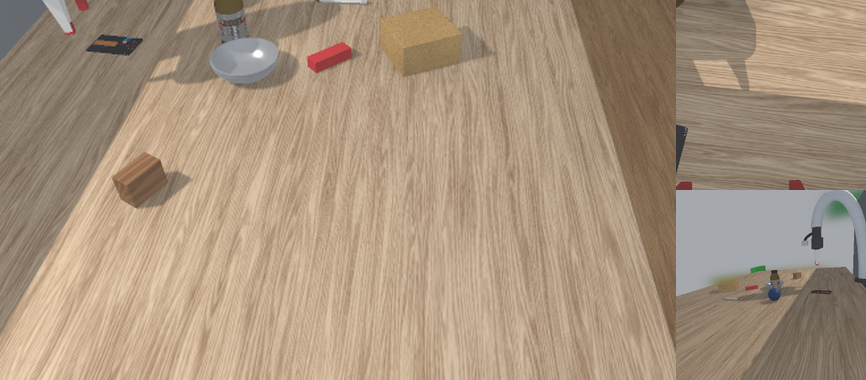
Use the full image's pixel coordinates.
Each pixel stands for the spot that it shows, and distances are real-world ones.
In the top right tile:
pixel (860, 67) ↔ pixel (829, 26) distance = 0.068 m
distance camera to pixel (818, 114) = 0.218 m
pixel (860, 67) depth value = 0.226 m
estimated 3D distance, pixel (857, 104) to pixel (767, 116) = 0.121 m
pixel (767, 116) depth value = 0.213 m
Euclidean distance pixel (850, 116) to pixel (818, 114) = 0.043 m
